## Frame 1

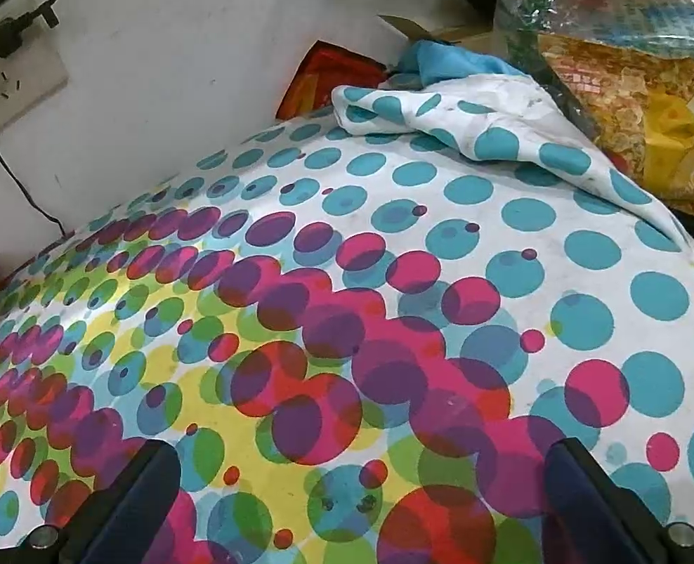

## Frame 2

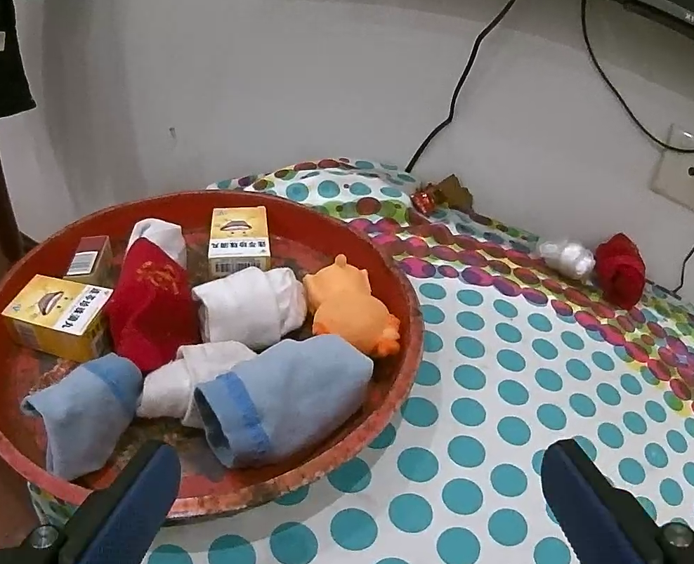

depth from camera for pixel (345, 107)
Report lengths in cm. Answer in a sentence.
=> Relative to the camera, pixel (345, 107) sits at a depth of 56 centimetres.
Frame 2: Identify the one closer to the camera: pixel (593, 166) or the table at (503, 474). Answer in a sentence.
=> Of the table at (503, 474) and pixel (593, 166), the one nearer the lens is the table at (503, 474).
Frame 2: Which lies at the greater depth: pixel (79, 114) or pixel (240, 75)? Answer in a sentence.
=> From the camera's viewpoint, the farther of pixel (79, 114) and pixel (240, 75) is pixel (79, 114).
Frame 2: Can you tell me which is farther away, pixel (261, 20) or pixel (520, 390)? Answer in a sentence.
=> Looking at pixel (261, 20) and pixel (520, 390), the one further back is pixel (261, 20).
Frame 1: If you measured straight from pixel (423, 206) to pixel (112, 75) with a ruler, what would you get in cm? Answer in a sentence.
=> Measured point to point, pixel (423, 206) and pixel (112, 75) are 25 centimetres apart.
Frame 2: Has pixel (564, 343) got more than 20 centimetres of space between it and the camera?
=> Yes
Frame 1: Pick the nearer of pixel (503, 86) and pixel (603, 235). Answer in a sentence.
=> The nearer to the camera, of pixel (503, 86) and pixel (603, 235), is pixel (603, 235).
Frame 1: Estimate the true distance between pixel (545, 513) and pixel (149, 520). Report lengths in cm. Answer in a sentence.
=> Pixel (545, 513) and pixel (149, 520) sit about 10 centimetres from each other.
